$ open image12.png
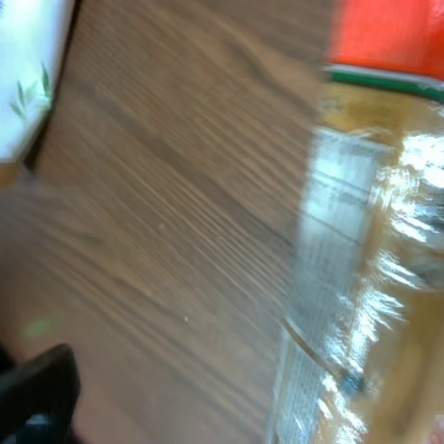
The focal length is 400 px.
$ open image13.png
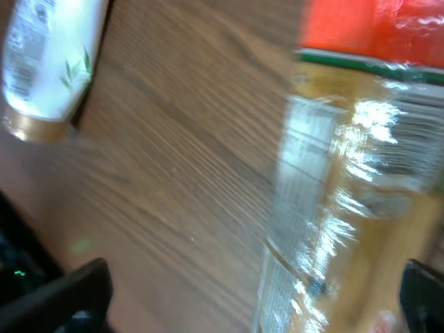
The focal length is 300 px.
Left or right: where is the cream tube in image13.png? Left
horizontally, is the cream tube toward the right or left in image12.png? Left
